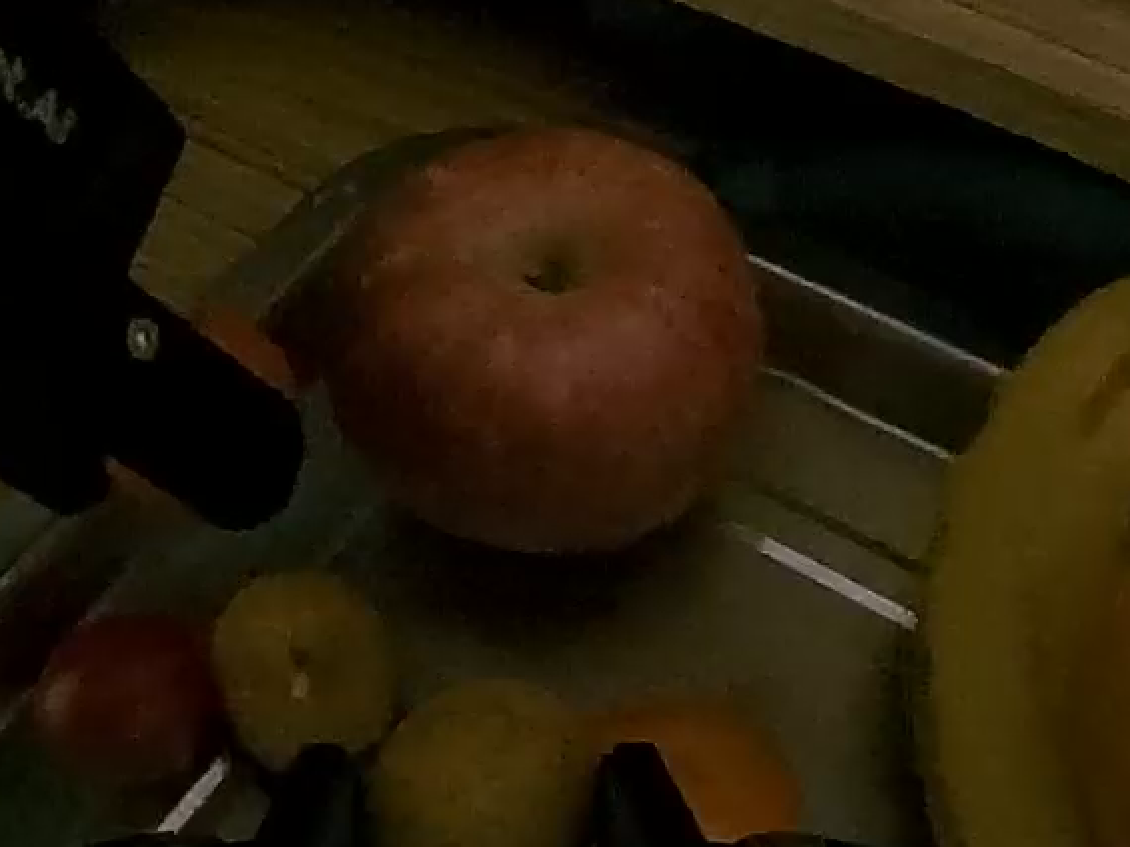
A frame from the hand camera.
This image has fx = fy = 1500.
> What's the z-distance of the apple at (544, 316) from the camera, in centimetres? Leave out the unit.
20.2
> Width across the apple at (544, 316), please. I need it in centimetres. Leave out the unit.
6.3
